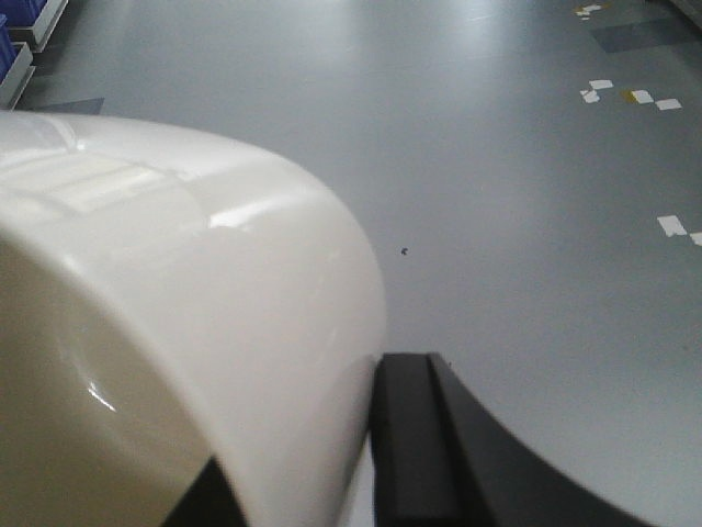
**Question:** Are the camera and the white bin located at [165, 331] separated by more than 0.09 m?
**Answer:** No

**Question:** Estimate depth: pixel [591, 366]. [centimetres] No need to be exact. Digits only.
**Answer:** 112

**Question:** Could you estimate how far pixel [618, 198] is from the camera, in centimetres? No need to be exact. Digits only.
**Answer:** 140

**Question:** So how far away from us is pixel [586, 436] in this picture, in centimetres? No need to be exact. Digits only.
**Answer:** 103

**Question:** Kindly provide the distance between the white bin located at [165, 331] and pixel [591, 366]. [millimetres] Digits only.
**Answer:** 1196

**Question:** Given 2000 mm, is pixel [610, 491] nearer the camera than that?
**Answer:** Yes

